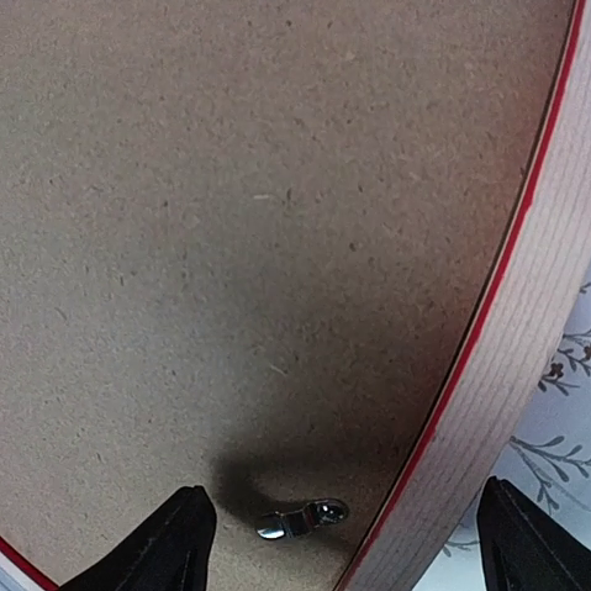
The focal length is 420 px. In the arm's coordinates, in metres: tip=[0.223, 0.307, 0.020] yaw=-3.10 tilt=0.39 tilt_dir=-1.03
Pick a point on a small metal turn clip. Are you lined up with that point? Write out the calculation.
Small metal turn clip: pixel (317, 512)
Going straight down, the gripper lands at: (346, 503)
Gap right in the image ~ -0.007 m
Gap up in the image ~ -0.004 m
Image right, in the arm's axes = (cos(yaw), sin(yaw)) = (cos(-3.10), sin(-3.10)) = (-0.999, -0.042)
Image up, in the arm's axes = (-sin(yaw), cos(yaw)) = (0.042, -0.999)
Move = gap right * image right + gap up * image up = -0.007 * (-0.999, -0.042) + (-0.004) * (0.042, -0.999) = (0.007, 0.004) m
New position = tip + move = (0.223, 0.307) + (0.007, 0.004) = (0.230, 0.311) m
Distance to move = sqrt(0.007**2 + 0.004**2) = 0.008 m
Lined up (within 0.02 m)? 0.008 < 0.02, so yes
